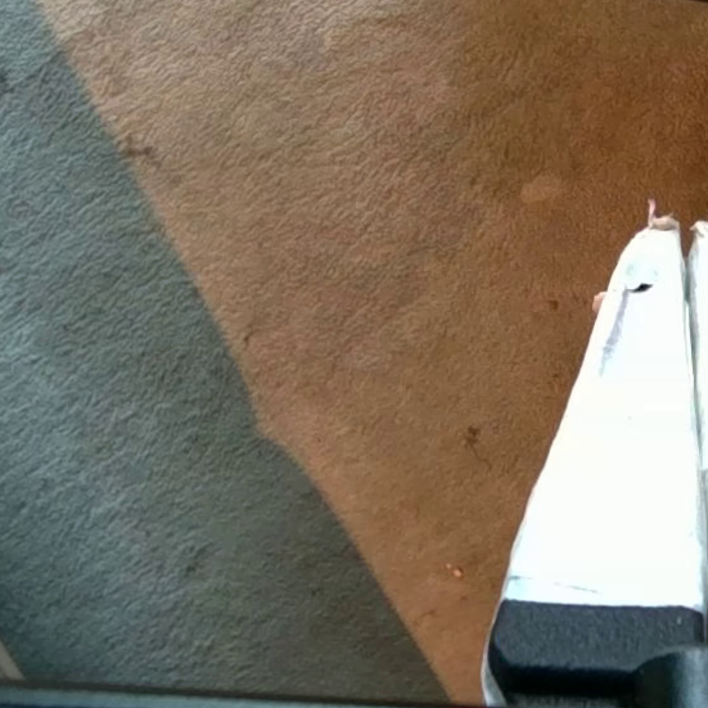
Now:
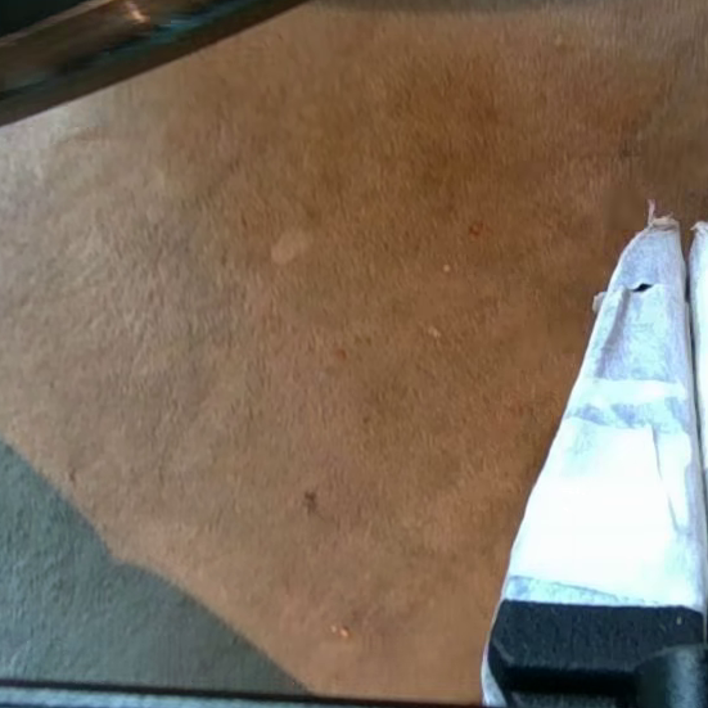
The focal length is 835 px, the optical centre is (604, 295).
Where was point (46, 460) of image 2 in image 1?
[228, 314]
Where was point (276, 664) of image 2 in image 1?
[378, 583]
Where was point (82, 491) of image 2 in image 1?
[251, 355]
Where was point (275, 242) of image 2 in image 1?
[530, 180]
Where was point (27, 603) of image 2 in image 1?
[155, 446]
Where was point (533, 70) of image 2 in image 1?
out of view
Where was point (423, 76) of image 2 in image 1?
out of view
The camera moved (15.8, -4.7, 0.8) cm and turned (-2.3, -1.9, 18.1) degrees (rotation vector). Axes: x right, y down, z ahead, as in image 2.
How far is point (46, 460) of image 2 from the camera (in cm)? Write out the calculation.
Match in image 1: (228, 314)
Lens distortion: small
Without the rotation = (228, 314) rotated by (2.3, 1.9, -18.1) degrees = (280, 391)
Parallax in x = 280 - 46 = 234 px
Pixels from centre = 280 - 604 = -324 px
Depth = (focal length × move right - pixels from centre × move ahead) / parallax = (835 × 15.8 - (-324) × 0.8) / 234 = (13193 - (-259.2)) / 234 = 13452.2 / 234 = 57.5 cm
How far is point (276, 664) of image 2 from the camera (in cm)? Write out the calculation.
Match in image 1: (378, 583)
Lens distortion: small
Without the rotation = (378, 583) rotated by (2.3, 1.9, -18.1) degrees = (503, 595)
Parallax in x = 503 - 276 = 227 px
Pixels from centre = 503 - 604 = -101 px
Depth = (focal length × move right - pixels from centre × move ahead) / parallax = (835 × 15.8 - (-101) × 0.8) / 227 = (13193 - (-80.8)) / 227 = 13273.8 / 227 = 58.5 cm
